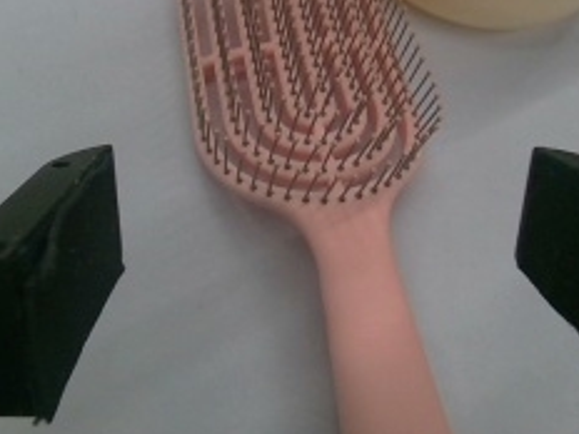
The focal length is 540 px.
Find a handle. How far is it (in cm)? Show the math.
Location: (390, 412)
Edge pixels: (332, 359), (419, 335)
Apparent size = sqrt((419 - 332)^2 + (359 - 335)^2) = 90 px
Actual size: about 2.2 cm
Distance from the camera = focal length * actual size / apparent size = 540 * 2.2 / 90 = 13.2 cm
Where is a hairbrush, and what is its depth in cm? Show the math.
Location: (310, 86)
Edge pixels: (220, 182), (416, 161)
Apparent size = sqrt((416 - 220)^2 + (182 - 161)^2) = 197 px
Actual size: about 5.9 cm
Distance from the camera = focal length * actual size / apparent size = 540 * 5.9 / 197 = 16.2 cm
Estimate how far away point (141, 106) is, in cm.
18.0
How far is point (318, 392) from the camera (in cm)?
14.7
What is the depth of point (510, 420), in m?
0.147
